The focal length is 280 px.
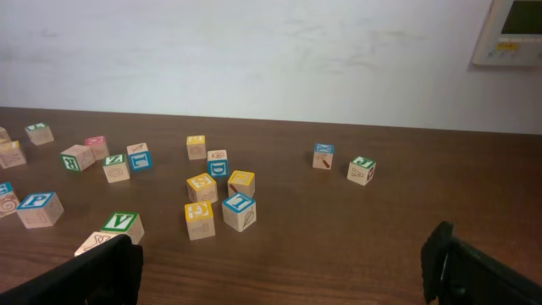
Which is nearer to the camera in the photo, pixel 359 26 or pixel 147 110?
pixel 359 26

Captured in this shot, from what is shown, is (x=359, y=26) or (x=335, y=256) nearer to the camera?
(x=335, y=256)

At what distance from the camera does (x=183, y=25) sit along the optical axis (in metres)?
0.55

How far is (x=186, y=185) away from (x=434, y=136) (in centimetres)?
50.3

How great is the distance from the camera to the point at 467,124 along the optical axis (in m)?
0.60

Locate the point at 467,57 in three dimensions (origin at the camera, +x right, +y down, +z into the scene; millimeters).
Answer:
(386, -184, 528)

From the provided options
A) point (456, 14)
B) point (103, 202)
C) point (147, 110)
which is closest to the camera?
point (103, 202)

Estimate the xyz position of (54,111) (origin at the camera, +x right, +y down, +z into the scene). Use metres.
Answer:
(-0.525, -0.099, 0.667)

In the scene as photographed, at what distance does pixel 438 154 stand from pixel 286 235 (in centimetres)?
35.7

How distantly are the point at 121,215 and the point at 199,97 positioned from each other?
373mm

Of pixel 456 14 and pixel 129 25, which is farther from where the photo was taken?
pixel 129 25

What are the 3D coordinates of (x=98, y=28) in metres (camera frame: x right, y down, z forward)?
(-0.357, -0.260, 0.572)

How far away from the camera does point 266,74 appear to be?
0.58 meters

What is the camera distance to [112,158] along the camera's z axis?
1.380 feet

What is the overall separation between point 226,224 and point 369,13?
45.4 cm

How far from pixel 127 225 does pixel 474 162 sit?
0.56m

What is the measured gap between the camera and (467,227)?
1.131ft

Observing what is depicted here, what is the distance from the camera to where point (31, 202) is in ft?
1.08

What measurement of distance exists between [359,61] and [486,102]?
28.2 centimetres

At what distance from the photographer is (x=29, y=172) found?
1.435 ft

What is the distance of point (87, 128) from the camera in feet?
1.93

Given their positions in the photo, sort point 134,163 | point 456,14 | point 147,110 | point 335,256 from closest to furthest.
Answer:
point 335,256 → point 134,163 → point 456,14 → point 147,110

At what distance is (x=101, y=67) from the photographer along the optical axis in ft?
2.02
